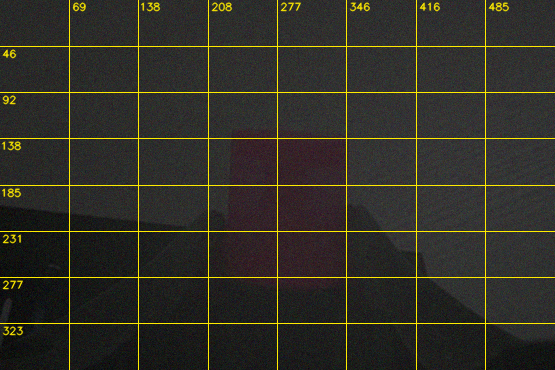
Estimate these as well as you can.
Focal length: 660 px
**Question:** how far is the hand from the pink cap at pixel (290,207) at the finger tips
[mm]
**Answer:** 17 mm

